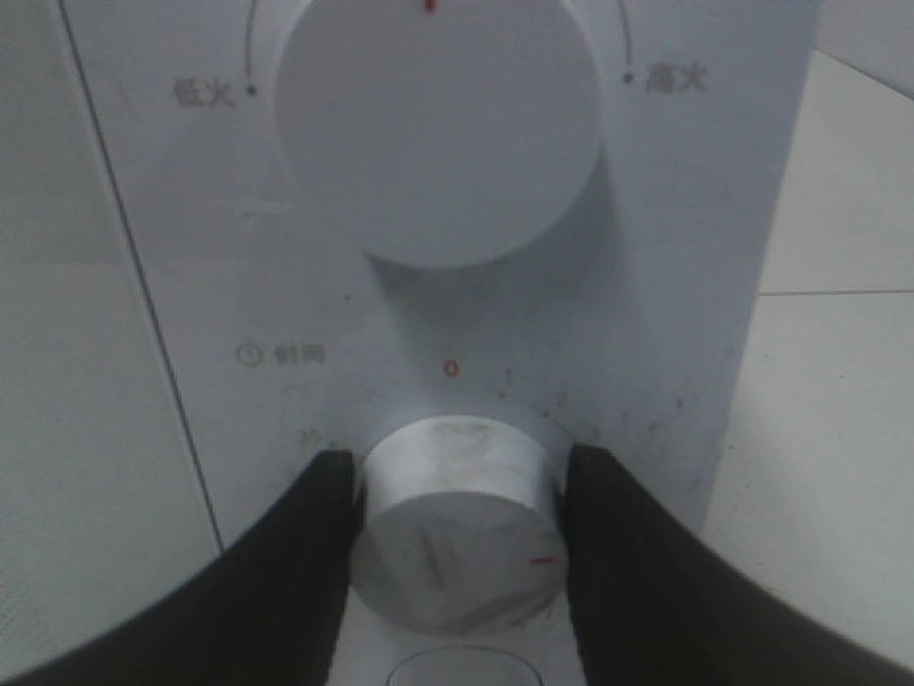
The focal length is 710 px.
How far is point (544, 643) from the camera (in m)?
0.15
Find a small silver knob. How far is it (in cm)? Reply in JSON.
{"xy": [454, 530], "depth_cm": 11.0}
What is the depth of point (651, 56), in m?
0.09
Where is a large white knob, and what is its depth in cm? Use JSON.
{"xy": [436, 129], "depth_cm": 8.0}
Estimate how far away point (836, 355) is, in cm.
36.1
